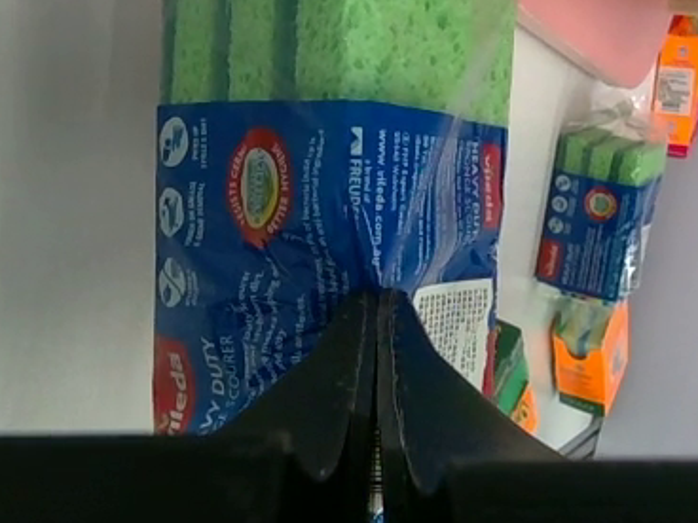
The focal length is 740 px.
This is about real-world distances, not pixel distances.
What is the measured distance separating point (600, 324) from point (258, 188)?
0.52 m

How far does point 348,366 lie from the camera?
0.10 metres

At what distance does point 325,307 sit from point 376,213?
21 millimetres

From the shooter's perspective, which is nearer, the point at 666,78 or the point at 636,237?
the point at 636,237

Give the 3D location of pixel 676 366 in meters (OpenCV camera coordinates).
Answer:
(0.395, 0.127, 0.888)

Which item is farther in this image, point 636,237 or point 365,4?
point 636,237

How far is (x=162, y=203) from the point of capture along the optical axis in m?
0.17

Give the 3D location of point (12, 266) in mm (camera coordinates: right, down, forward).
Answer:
(-91, 1, 204)

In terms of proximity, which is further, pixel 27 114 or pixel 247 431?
pixel 27 114

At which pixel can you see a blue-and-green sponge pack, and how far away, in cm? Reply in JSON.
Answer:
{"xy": [325, 194], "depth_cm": 14.2}

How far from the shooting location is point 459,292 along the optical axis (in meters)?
0.17

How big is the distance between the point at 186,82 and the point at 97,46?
2.40 inches

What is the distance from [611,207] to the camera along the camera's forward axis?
1.717 ft

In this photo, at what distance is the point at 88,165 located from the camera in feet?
0.70

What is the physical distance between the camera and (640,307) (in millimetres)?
906

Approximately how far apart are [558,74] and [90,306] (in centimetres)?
37.7

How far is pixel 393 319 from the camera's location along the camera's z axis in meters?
0.12

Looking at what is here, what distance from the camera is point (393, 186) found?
0.481 ft
